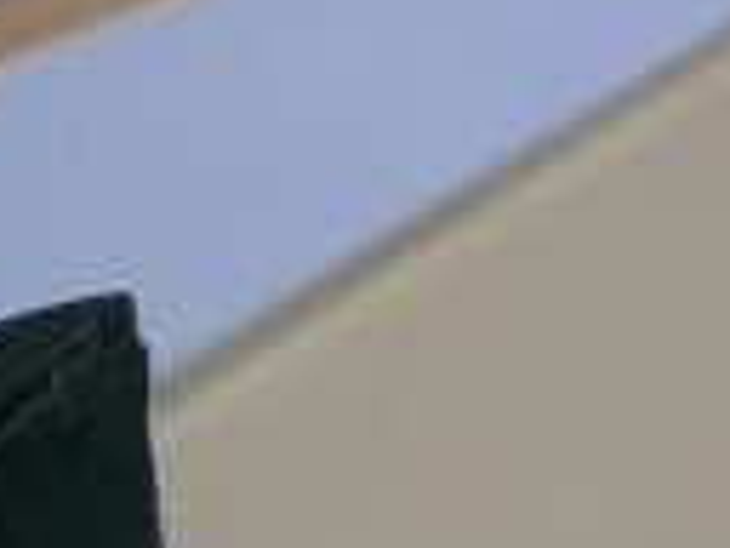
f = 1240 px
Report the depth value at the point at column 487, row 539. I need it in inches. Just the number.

12.5

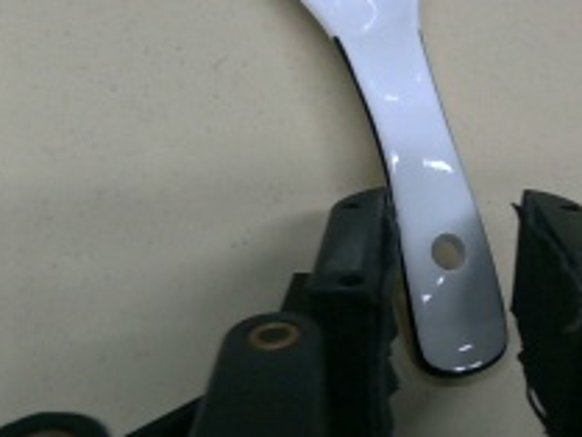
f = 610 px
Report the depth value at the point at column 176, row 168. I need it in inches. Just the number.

4.7

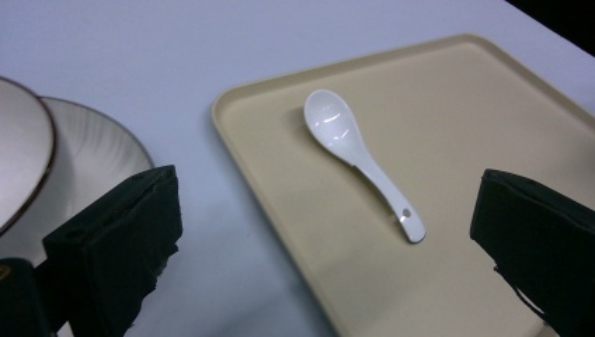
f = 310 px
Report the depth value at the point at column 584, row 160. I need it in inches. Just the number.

11.8

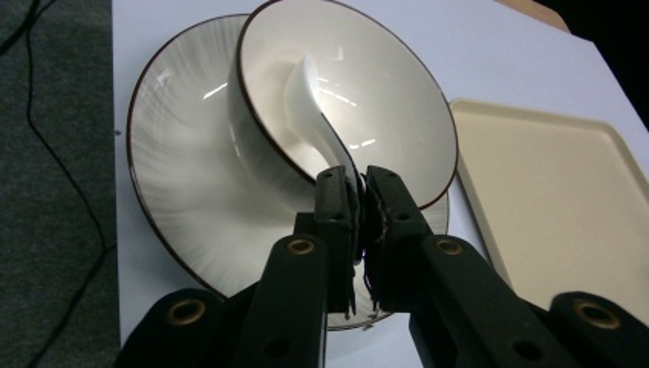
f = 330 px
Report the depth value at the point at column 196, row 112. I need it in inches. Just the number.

6.9

